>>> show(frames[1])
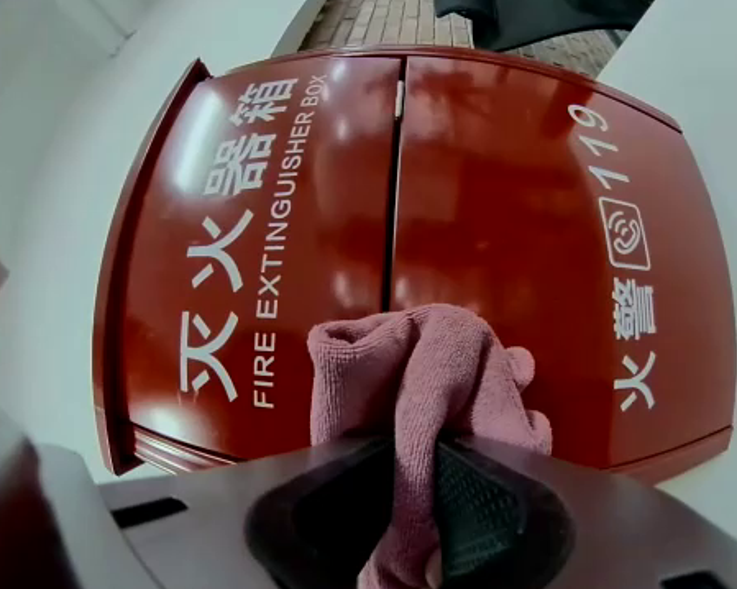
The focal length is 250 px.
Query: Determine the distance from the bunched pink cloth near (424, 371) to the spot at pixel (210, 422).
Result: 119mm
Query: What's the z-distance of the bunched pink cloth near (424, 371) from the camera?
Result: 95mm
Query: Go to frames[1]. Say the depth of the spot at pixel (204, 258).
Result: 135mm
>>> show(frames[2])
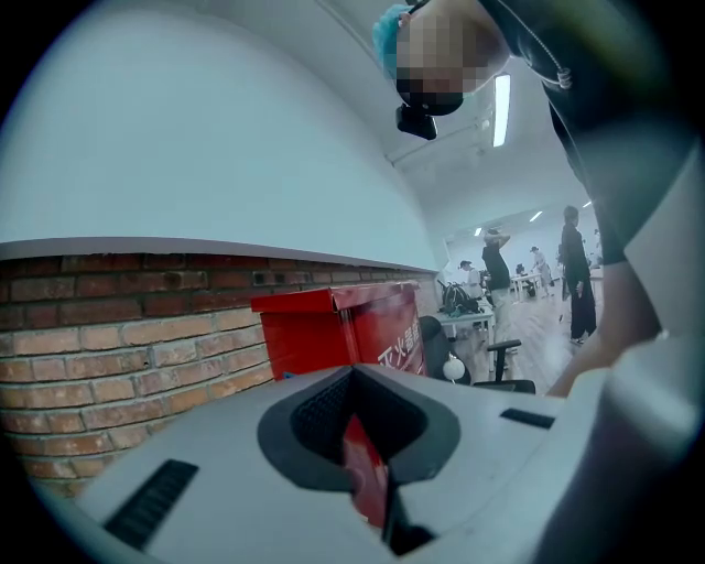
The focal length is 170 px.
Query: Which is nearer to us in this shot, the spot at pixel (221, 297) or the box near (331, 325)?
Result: the box near (331, 325)
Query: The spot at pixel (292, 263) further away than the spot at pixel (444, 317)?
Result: no
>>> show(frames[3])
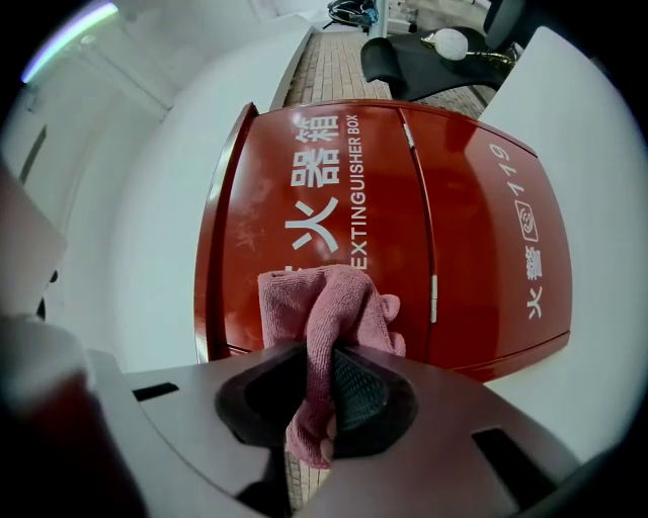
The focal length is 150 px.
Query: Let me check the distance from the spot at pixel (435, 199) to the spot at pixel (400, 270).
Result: 73mm
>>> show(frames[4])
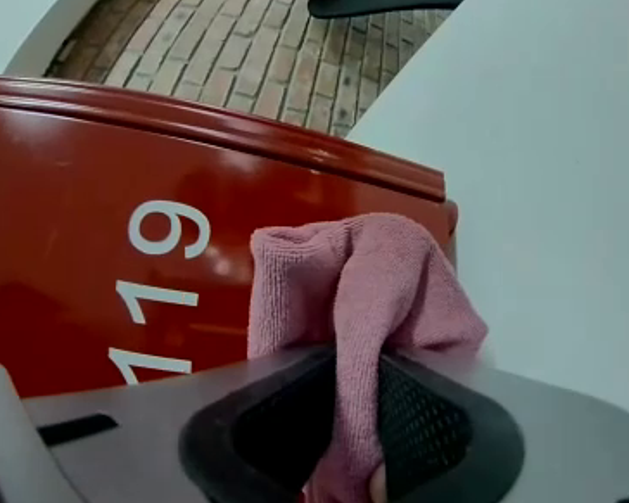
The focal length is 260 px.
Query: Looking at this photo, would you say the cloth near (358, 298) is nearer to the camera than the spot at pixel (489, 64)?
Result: yes
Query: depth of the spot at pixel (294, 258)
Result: 106mm
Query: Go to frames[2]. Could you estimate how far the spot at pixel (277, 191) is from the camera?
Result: 426mm
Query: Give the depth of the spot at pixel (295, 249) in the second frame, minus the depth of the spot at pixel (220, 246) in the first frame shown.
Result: 322mm
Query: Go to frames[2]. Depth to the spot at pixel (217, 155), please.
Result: 282mm
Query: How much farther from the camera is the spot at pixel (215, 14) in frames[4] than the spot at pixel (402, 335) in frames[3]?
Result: 392mm
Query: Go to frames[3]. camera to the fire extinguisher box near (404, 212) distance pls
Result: 112mm
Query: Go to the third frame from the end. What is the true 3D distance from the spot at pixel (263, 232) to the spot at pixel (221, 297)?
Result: 211mm
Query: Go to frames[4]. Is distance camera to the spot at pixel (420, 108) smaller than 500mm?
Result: yes
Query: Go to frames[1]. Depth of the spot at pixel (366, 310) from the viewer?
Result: 117mm
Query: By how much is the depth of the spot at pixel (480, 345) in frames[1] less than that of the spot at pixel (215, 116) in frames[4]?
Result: 27mm
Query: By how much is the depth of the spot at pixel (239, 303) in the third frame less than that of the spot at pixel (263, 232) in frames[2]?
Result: 259mm
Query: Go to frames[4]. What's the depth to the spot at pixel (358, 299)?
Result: 105mm
